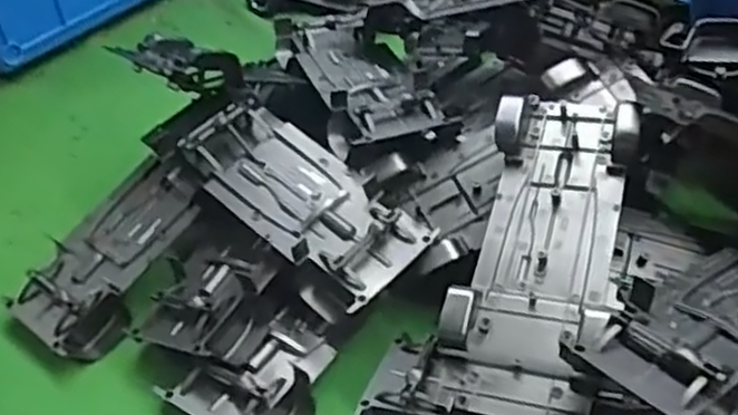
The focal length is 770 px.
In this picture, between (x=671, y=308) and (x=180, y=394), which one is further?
(x=180, y=394)

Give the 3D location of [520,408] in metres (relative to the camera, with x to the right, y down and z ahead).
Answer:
(0.069, 0.092, 0.349)

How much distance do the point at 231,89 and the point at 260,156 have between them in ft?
0.198

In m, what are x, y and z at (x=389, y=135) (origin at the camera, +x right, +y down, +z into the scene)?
(0.013, -0.044, 0.463)

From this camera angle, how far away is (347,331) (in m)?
0.427

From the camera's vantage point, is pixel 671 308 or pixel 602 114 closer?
pixel 671 308

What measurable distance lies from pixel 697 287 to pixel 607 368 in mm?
77

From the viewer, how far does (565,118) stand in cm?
44.5

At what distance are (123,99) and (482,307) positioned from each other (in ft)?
1.454

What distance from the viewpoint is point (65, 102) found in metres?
0.689

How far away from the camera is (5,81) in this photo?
737 millimetres

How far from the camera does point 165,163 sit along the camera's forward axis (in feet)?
1.622

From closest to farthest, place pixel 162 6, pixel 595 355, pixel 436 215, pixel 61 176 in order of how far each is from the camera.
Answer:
pixel 595 355 → pixel 436 215 → pixel 61 176 → pixel 162 6

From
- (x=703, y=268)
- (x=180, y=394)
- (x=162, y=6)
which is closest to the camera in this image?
(x=703, y=268)

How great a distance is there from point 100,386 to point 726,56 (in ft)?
1.338

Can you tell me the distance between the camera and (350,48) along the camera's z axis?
0.562 meters

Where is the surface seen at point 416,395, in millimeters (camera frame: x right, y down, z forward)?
(23, 90, 368)

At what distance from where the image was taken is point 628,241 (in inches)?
16.87

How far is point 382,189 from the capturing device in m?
0.454

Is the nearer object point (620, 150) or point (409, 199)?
point (620, 150)

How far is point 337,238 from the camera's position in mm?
435

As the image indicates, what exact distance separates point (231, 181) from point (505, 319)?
0.187 metres

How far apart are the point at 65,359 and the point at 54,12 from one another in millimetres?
415
